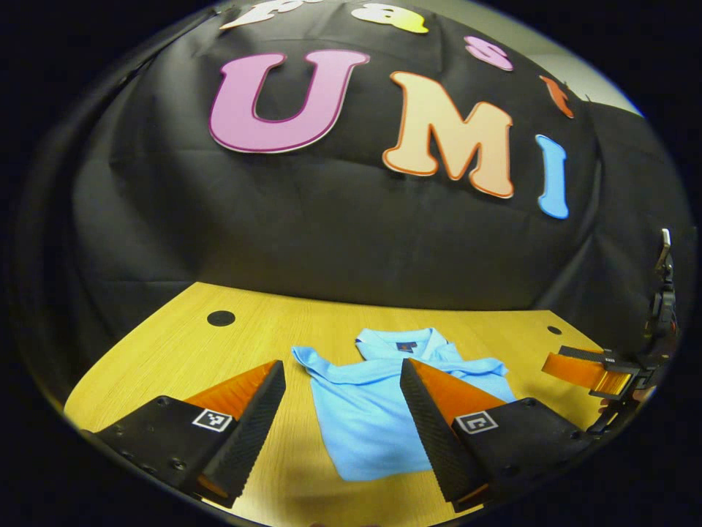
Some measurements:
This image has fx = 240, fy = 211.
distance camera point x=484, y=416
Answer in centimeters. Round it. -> 6
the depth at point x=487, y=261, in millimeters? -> 488
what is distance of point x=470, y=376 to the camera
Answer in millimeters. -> 285
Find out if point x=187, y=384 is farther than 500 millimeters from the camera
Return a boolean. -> False
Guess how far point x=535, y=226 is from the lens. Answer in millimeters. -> 462
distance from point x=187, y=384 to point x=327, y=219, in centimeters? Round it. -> 39
